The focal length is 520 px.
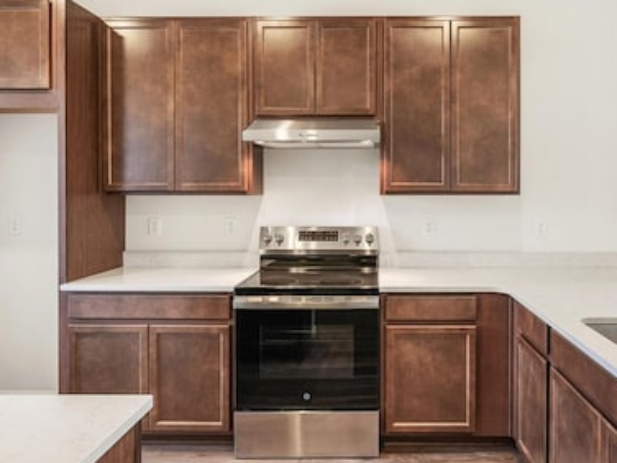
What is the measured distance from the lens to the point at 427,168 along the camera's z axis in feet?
9.98

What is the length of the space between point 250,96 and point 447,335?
1801mm

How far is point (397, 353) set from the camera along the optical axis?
2.81 metres

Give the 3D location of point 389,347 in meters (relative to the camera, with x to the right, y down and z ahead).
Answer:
(0.45, 0.62, 2.81)

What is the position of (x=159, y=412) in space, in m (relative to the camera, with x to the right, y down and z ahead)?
(-0.78, 0.96, 3.00)

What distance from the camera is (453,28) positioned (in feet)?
9.60

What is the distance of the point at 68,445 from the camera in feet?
3.72

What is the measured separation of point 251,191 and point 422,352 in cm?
139

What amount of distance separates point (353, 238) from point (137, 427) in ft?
6.93

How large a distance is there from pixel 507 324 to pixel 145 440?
2107 mm

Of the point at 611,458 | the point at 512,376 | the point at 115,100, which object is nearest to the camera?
the point at 611,458

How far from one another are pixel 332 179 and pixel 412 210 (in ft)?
1.86

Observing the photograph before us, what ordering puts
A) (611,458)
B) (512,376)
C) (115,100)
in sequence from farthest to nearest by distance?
(115,100)
(512,376)
(611,458)

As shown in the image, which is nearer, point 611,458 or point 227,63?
point 611,458

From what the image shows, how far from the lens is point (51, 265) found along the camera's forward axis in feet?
12.0

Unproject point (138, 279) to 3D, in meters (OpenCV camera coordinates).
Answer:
(-0.93, 0.26, 3.10)

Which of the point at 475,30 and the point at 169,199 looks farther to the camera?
the point at 169,199

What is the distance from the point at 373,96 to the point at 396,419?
1.83m

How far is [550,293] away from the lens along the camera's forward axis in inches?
97.2

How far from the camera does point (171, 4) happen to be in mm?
3434

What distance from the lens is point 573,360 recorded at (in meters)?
1.86

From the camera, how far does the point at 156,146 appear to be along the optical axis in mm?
3239

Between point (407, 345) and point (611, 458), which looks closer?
point (611, 458)
